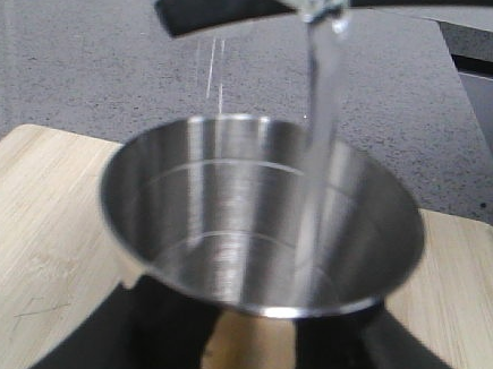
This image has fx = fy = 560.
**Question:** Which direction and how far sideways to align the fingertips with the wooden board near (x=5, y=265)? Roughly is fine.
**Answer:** 10 cm left.

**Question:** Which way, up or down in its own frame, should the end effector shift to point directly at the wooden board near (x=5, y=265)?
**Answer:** Down.

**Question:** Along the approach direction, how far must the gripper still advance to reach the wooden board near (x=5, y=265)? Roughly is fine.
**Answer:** 11 cm.

